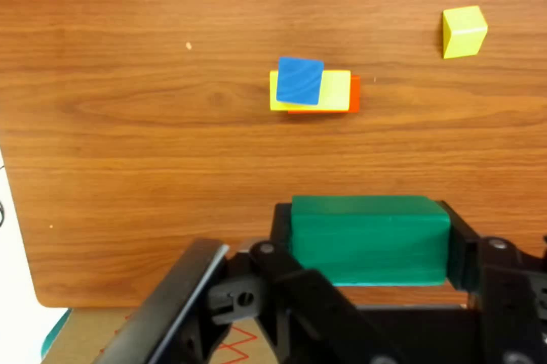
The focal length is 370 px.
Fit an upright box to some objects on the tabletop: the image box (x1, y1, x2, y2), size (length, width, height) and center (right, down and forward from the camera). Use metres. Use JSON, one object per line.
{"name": "yellow cube", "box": [443, 6, 488, 59], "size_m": [0.039, 0.032, 0.026], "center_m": [0.156, -0.126, 0.301]}

